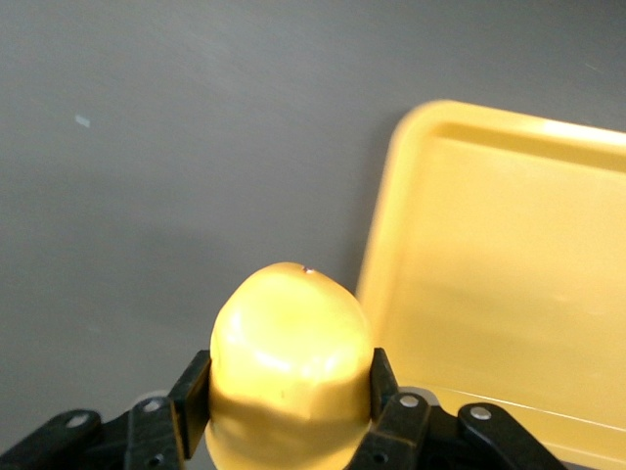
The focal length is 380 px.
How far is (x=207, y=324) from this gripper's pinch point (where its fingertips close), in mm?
218

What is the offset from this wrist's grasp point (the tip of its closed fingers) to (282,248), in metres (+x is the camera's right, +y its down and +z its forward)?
(-0.020, -0.054, 0.171)

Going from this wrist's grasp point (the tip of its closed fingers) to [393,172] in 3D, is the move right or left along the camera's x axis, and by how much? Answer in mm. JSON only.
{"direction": "right", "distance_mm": 68}

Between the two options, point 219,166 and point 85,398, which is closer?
point 219,166

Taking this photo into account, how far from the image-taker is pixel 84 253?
14.12 inches

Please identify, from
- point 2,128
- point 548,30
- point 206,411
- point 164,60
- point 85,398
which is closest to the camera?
point 206,411

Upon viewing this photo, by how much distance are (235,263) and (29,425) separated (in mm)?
307

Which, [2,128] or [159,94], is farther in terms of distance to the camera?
[2,128]

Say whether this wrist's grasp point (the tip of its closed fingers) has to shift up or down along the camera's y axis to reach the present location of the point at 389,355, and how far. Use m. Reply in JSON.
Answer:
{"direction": "down", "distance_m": 0.043}

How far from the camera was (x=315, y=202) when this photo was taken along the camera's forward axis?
323 millimetres

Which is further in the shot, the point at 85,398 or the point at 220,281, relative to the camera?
the point at 85,398

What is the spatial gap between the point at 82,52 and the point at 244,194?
18.1 cm

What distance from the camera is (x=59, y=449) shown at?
9.3 centimetres

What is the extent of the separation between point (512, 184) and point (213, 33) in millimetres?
268

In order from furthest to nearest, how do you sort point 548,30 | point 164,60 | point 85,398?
point 85,398 > point 164,60 > point 548,30

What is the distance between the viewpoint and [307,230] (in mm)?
329

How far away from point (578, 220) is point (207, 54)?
12.89 inches

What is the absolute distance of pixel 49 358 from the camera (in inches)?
15.34

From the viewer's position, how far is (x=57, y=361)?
1.277ft

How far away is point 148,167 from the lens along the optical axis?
13.13 inches

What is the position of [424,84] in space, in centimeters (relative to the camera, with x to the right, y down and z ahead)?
(8.5, -12.0, 29.4)

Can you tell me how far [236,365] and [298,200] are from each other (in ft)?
0.67

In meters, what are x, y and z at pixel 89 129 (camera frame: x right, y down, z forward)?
(-0.200, -0.097, 0.332)

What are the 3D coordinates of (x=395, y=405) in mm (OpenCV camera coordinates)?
(23, 49, 111)

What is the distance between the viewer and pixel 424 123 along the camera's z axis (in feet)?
0.90

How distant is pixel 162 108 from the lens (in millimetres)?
321

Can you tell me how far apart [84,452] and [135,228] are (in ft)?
0.91
